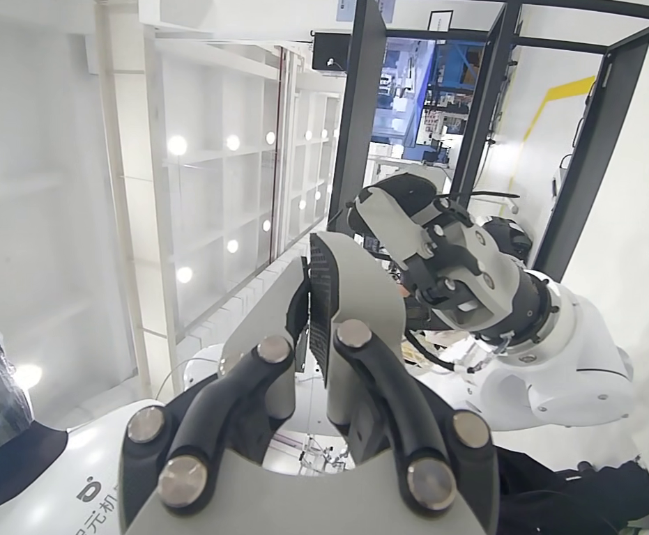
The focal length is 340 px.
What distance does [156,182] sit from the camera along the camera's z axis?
280.8 centimetres

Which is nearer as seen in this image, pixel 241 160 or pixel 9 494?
pixel 9 494

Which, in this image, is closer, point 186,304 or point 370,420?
point 370,420

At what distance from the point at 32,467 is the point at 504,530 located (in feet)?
3.231

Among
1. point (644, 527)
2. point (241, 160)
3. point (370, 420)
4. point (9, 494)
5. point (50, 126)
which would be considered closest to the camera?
point (370, 420)

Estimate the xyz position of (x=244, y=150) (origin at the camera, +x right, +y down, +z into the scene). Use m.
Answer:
(-1.031, -1.467, 4.142)

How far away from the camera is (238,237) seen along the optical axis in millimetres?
4456

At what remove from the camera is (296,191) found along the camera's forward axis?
5.091 metres

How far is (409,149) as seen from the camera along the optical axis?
3674mm

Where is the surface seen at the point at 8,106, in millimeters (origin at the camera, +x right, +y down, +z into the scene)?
(-2218, -1110, 2122)

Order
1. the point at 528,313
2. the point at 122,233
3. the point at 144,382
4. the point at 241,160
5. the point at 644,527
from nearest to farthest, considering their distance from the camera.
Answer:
the point at 528,313 < the point at 644,527 < the point at 122,233 < the point at 144,382 < the point at 241,160

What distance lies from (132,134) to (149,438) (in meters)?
3.249

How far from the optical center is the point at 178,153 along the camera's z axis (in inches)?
127.36

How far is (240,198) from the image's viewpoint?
4337mm

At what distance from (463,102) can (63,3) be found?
370.7 cm

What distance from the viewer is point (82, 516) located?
285 millimetres

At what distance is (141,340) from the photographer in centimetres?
325.3

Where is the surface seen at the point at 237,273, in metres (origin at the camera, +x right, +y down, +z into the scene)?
(-1.199, 0.104, 4.633)

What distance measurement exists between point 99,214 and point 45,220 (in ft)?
1.444

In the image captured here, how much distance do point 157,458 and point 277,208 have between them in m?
4.874

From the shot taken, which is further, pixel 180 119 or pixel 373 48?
pixel 180 119

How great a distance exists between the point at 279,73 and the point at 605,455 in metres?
4.789

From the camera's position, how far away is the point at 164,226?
303.1 cm
